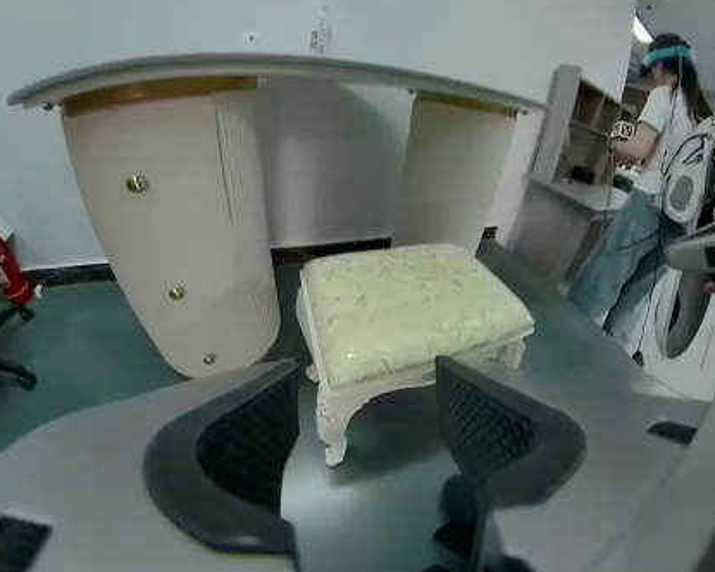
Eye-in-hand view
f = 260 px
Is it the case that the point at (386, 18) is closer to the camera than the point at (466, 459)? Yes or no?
No.

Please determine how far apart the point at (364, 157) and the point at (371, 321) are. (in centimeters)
72.6cm.

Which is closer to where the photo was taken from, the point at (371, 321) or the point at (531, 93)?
The point at (371, 321).

